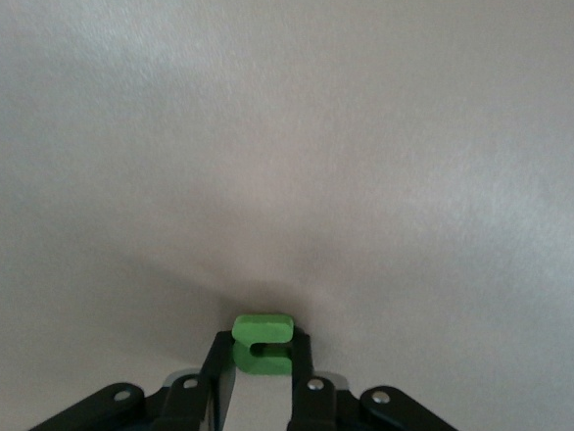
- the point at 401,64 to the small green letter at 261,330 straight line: 11 cm
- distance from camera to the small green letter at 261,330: 15 cm
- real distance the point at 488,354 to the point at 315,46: 14 cm
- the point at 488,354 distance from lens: 16 cm
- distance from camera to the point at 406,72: 14 cm
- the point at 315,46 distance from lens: 14 cm
